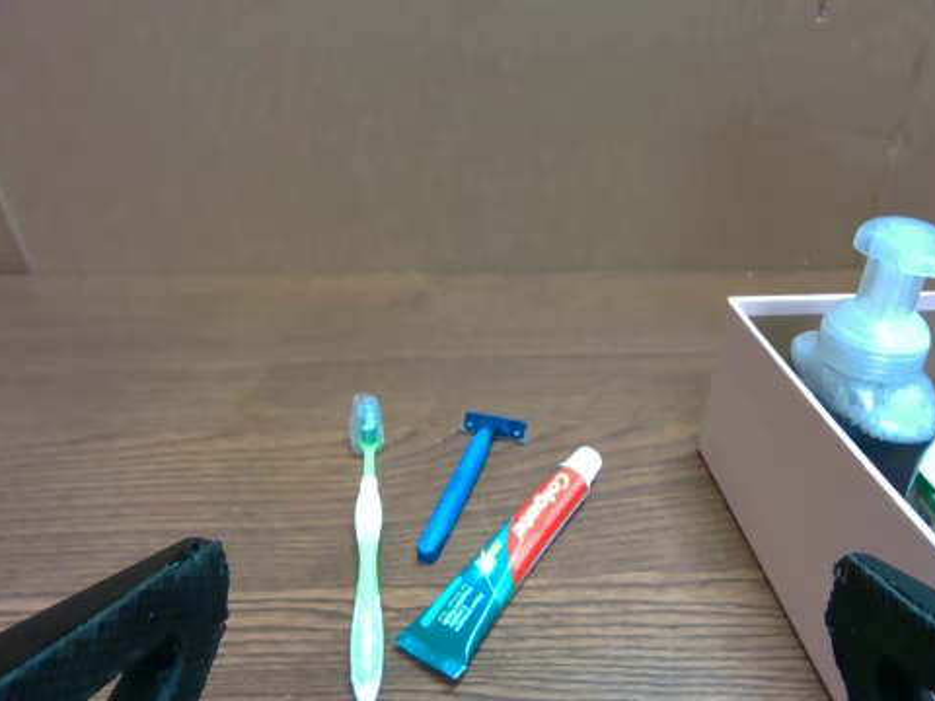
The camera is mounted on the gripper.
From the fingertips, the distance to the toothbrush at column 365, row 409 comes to 299 millimeters.
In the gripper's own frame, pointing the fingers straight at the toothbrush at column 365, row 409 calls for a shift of 95 millimeters to the left and 125 millimeters down.
